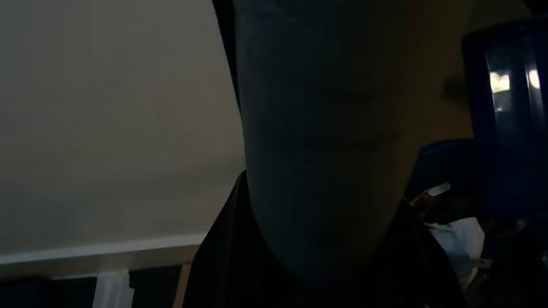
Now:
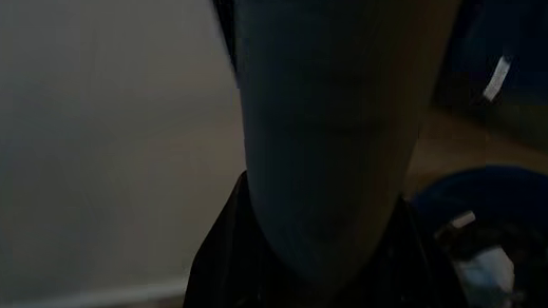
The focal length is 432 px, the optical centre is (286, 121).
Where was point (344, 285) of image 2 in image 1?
on the gripper
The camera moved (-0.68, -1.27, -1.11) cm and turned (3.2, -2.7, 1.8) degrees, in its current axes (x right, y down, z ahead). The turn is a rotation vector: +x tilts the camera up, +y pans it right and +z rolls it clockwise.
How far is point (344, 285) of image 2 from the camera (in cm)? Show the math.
In image 1: it moves with the camera, so can't triangulate
Depth by eye: about 7.3 cm
